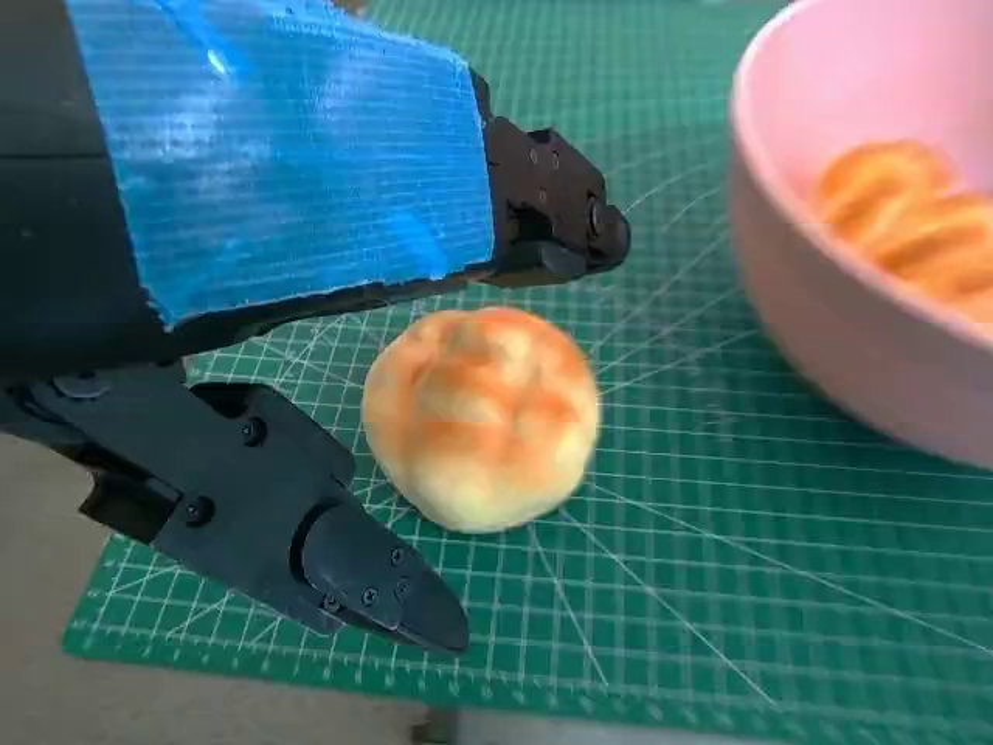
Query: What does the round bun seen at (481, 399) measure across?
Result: about 7.5 cm
